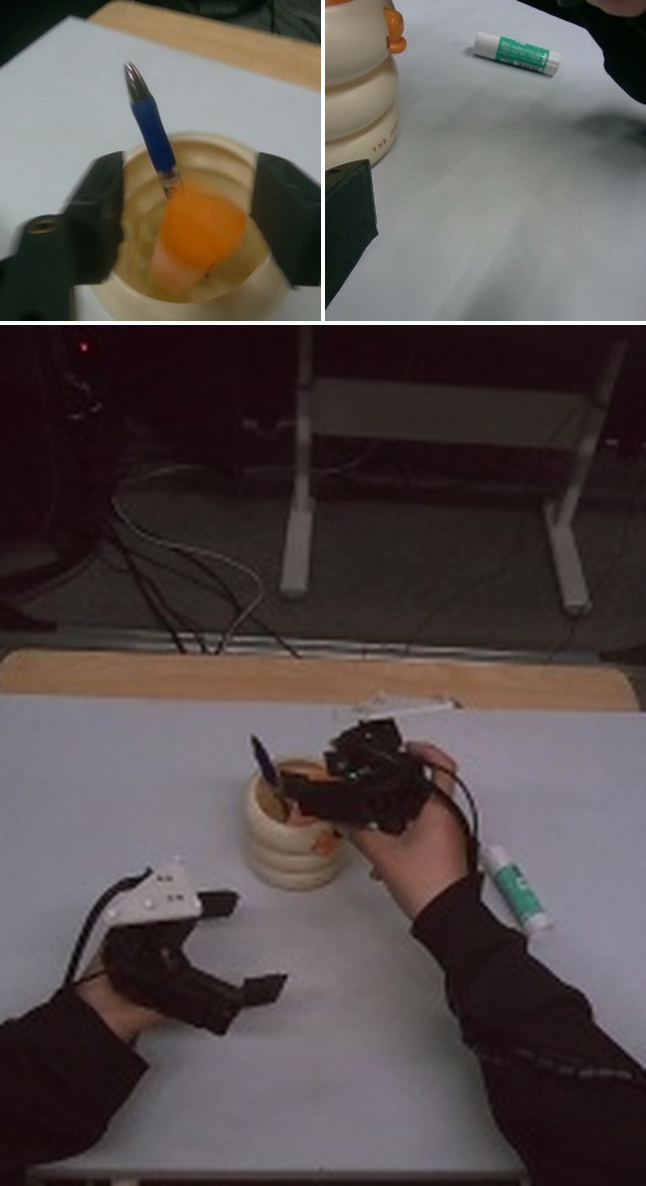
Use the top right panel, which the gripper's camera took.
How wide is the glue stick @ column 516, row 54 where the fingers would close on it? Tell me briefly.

2.7 centimetres, roughly.

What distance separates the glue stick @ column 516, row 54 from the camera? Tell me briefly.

It's 31.7 centimetres away.

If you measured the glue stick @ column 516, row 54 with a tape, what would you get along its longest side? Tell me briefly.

close to 9.5 centimetres

